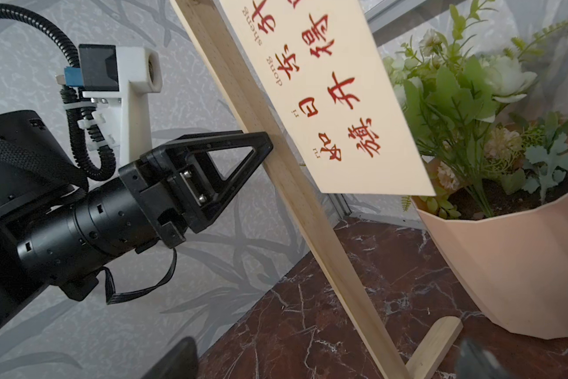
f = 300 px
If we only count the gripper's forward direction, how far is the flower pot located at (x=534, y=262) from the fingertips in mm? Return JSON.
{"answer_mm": 157}
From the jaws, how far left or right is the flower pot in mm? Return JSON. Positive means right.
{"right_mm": 196}
